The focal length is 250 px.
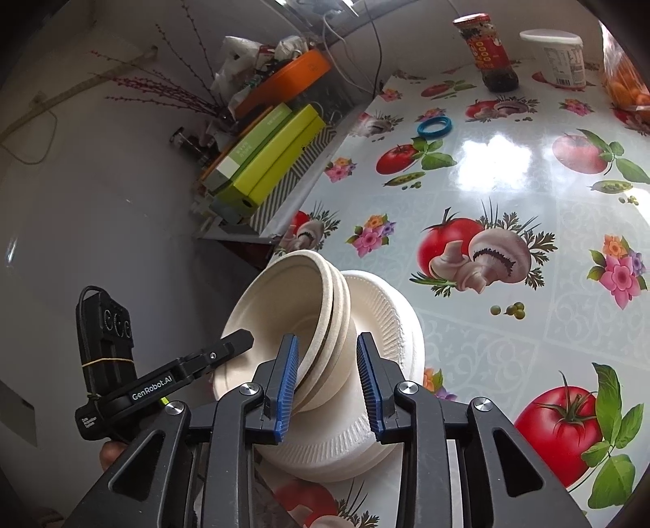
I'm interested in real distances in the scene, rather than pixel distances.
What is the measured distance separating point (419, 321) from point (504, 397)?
8.7 centimetres

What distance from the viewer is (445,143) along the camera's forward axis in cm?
26.1

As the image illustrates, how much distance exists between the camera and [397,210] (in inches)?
10.16

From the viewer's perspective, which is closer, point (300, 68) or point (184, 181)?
point (300, 68)

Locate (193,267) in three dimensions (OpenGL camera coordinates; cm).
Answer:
(-58.1, 3.8, -99.8)

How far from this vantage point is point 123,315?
0.193 metres

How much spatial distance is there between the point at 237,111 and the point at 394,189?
56.9cm

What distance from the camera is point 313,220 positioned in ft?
1.181

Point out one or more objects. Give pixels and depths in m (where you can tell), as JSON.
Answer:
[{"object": "red-labelled jar", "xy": [488, 53]}, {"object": "blue ring", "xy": [434, 127]}, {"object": "glossy cloth", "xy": [508, 163], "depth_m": 0.184}, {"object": "white tub", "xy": [557, 57]}]

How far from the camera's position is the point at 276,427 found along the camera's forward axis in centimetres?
6.5

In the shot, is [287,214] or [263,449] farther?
[287,214]

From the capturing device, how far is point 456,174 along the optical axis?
0.225 meters

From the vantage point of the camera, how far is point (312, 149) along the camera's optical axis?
1.682 feet

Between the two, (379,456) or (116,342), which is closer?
(379,456)

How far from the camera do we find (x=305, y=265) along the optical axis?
0.595ft

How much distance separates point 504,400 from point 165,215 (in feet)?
3.764

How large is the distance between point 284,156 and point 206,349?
1.407 feet

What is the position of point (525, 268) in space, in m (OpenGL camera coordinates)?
(0.145, 0.006, -0.137)
